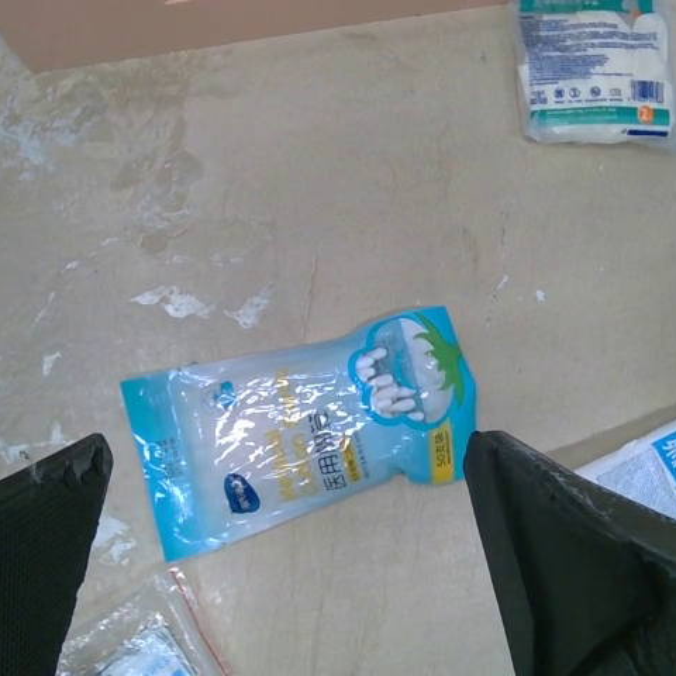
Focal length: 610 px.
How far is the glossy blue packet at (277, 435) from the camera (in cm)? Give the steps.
Real span ≈ 17.3 cm
Edge pixels: (144, 471), (474, 384)
Span in the image = √((474 − 144)² + (471 − 384)²) = 341 px
Depth = focal length × real span ÷ span in the image = 610 × 17.3 ÷ 341 = 30.9 cm
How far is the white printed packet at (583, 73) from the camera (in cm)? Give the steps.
Real span ≈ 8.7 cm
Edge pixels: (518, 73), (671, 73)
Span in the image = 671 − 518 = 153 px
Depth = focal length × real span ÷ span in the image = 610 × 8.7 ÷ 153 = 34.7 cm
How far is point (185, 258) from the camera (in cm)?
31.8
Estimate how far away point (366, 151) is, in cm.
32.8
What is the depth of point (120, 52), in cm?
31.5
